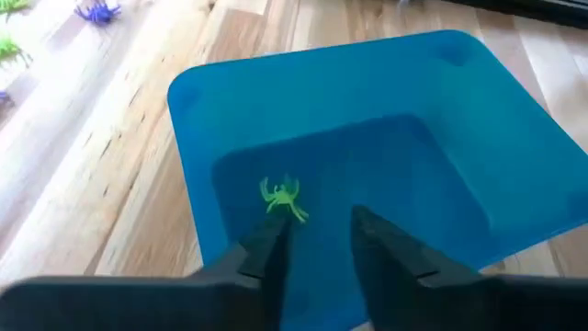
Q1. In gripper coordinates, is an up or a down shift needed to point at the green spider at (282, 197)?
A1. For pointing at the green spider at (282, 197), the required vertical shift in the gripper's own frame is down.

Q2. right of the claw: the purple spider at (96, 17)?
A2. no

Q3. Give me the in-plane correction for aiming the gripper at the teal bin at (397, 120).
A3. Roughly 6.7 centimetres right and 1.2 centimetres up.

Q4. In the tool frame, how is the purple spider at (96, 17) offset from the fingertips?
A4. It's 17.5 centimetres left, 8.9 centimetres up and 17.3 centimetres forward in the gripper's frame.

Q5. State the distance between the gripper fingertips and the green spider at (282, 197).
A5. Close to 7.6 centimetres.

